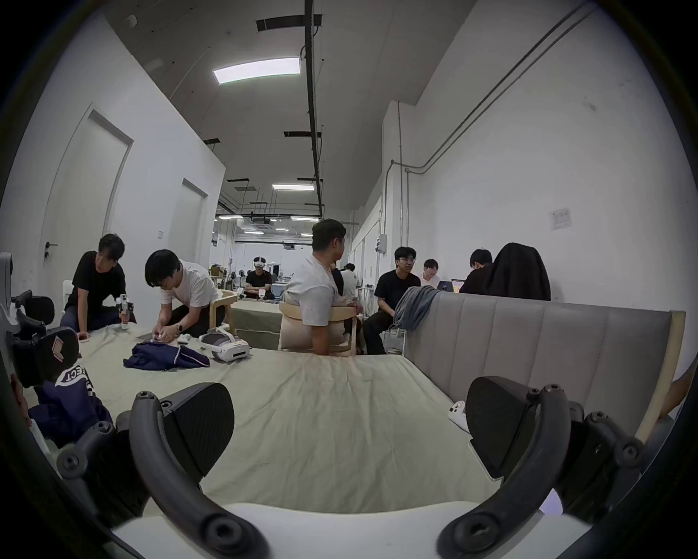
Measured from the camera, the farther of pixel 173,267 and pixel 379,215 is pixel 379,215.
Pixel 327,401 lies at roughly 60 cm from the camera.
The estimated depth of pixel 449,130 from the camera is 262 cm.
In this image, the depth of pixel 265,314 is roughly 201 cm.
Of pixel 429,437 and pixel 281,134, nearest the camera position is pixel 429,437.
